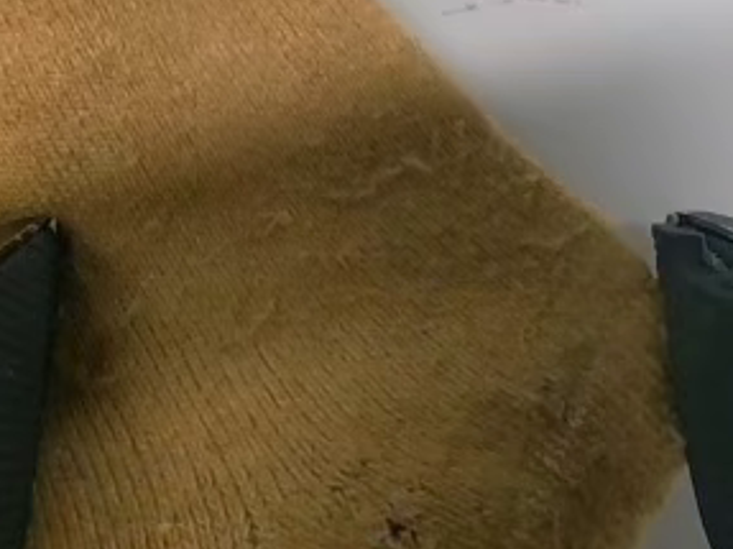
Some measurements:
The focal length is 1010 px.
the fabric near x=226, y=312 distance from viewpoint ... 9.8 centimeters
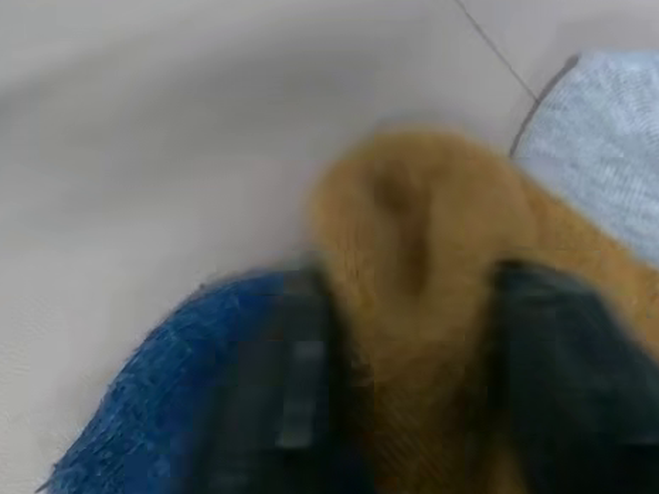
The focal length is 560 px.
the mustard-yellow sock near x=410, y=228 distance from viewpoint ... 9.2 centimeters
